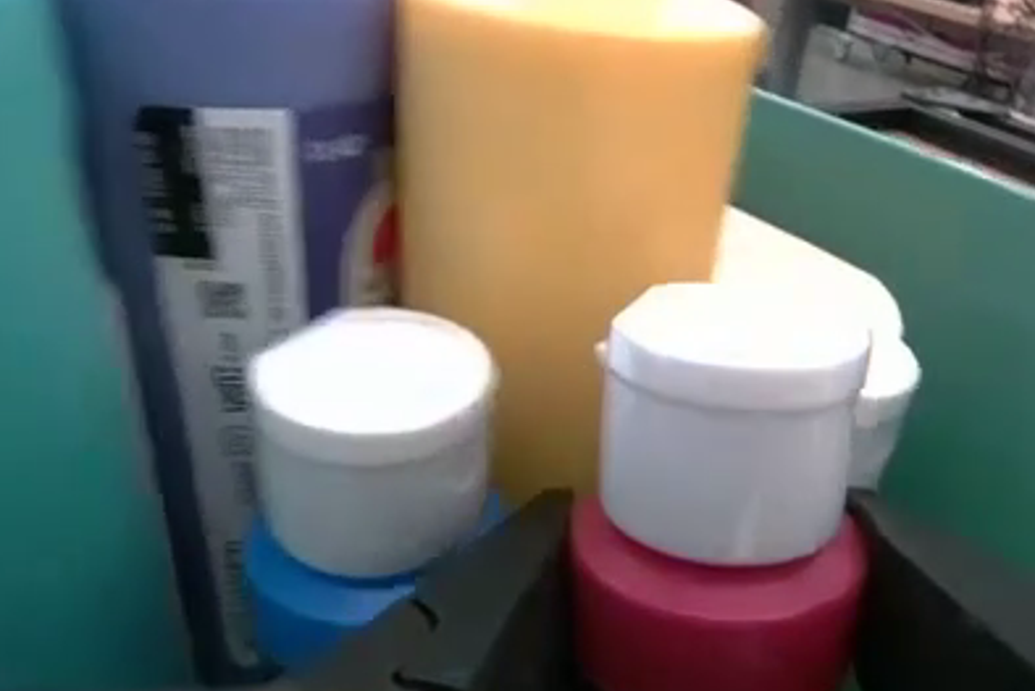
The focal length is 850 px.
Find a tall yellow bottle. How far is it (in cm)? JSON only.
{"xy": [576, 169], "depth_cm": 10.1}
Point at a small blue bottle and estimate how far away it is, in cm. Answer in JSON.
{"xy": [340, 524], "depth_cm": 9.0}
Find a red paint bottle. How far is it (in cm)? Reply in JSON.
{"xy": [710, 595], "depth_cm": 7.8}
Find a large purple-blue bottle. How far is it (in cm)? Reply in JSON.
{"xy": [261, 145], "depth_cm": 10.3}
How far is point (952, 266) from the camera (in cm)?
13.4
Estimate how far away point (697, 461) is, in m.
0.077
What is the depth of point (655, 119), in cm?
10.0
